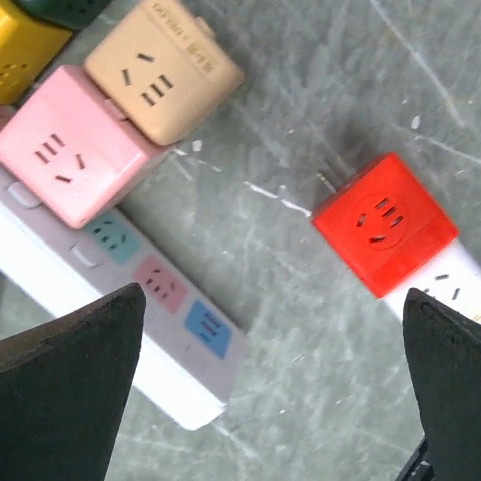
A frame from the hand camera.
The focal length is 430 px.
- Suppose a coordinate system puts the power strip at a lower x than the red cube plug. Toward which image side, left or right, does x increase?
1. left 2. right
- 2.
- In this photo, which edge of the red cube plug faces toward the power strip: left or right?
1. right 2. left
- 2.
